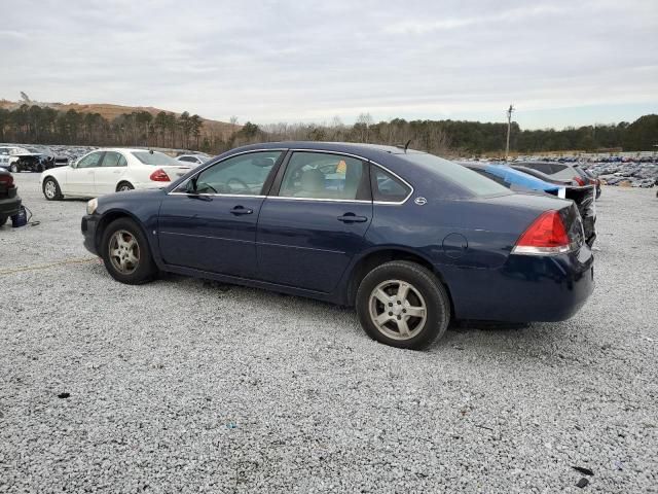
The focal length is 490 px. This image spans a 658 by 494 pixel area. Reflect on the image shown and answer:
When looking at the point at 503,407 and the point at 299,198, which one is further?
the point at 299,198

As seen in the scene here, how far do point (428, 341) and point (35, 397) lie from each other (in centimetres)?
254

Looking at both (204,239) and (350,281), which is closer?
(350,281)

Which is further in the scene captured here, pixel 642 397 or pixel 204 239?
pixel 204 239

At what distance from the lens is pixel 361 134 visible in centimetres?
7600

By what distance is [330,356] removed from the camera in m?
3.58

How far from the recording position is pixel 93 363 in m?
3.35

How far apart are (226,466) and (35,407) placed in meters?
1.27

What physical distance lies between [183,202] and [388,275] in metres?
2.24

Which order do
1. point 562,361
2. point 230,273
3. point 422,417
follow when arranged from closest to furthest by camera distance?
1. point 422,417
2. point 562,361
3. point 230,273

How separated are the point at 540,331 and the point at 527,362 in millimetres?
683

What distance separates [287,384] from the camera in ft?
10.3

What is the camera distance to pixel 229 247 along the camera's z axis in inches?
173

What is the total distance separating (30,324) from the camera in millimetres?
4031

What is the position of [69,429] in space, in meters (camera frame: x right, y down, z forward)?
(-1.36, 0.95, 2.57)

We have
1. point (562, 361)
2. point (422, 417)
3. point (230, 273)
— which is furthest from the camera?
point (230, 273)

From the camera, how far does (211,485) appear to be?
2.20m

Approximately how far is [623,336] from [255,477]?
338 cm

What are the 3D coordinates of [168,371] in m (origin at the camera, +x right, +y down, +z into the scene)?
(-1.07, 0.83, 3.28)

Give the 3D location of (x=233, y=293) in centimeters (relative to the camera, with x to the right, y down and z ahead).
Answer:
(-97, 48, 501)

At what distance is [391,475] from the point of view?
7.48ft

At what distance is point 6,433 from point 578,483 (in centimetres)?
280

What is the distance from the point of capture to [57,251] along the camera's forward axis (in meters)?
6.91
